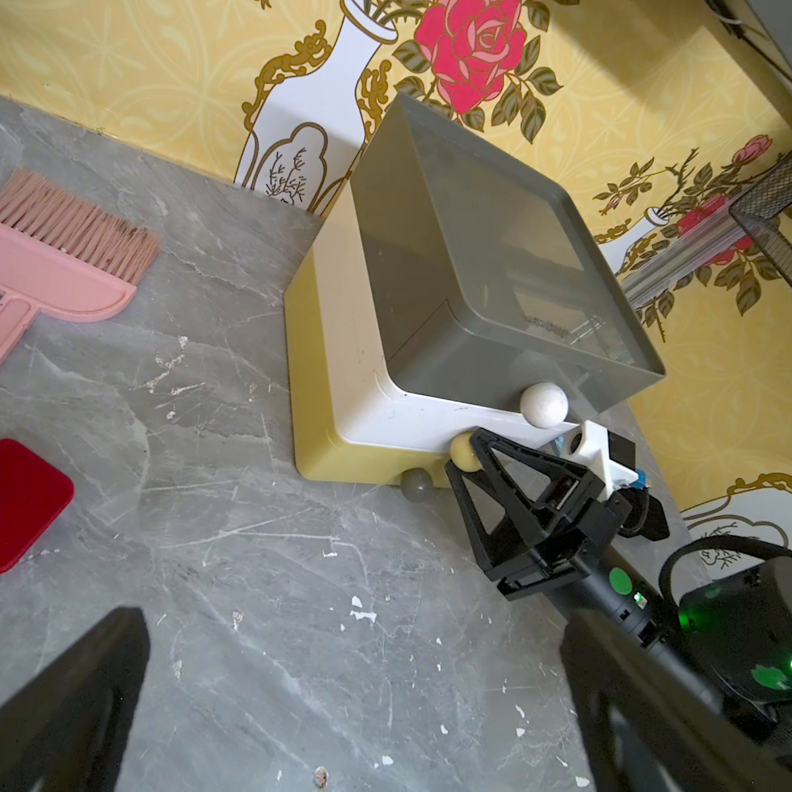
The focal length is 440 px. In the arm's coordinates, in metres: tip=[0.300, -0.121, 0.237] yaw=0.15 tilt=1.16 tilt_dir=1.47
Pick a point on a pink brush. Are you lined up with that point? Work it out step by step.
Pink brush: pixel (64, 257)
Going straight down, the gripper lands at: (151, 691)
Gap right in the picture ≈ -0.137 m
Gap up in the picture ≈ 0.272 m
Picture right, in the arm's axes = (cos(yaw), sin(yaw)) = (cos(0.15), sin(0.15)) = (0.989, 0.149)
Picture up, in the arm's axes = (-sin(yaw), cos(yaw)) = (-0.149, 0.989)
Move = gap right × picture right + gap up × picture up = -0.137 × (0.989, 0.149) + 0.272 × (-0.149, 0.989) = (-0.176, 0.249) m
Goal = tip + move = (0.300, -0.121) + (-0.176, 0.249) = (0.124, 0.128) m
Length of the move = √((-0.176)² + 0.249²) = 0.305 m
Lined up (within 0.02 m)? 0.305 ≥ 0.02, so no
